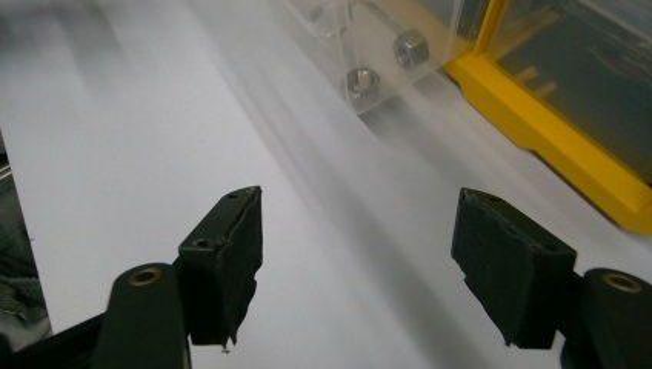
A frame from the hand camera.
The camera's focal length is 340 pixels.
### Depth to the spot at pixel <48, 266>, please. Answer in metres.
0.220 metres.

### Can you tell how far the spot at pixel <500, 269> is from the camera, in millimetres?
78 millimetres.

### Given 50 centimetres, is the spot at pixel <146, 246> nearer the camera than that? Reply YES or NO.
YES.

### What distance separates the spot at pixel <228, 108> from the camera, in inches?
10.0 inches.

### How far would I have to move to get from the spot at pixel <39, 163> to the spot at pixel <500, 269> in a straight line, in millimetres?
323 millimetres.

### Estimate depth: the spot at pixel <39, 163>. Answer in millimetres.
259 millimetres.

